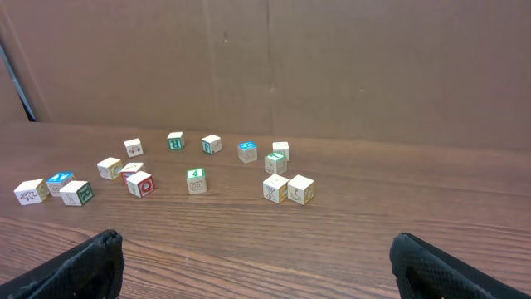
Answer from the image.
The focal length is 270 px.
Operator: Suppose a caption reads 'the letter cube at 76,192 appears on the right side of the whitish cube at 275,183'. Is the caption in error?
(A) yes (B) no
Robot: A
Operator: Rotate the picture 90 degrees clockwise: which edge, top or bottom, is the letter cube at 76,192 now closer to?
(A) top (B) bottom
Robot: A
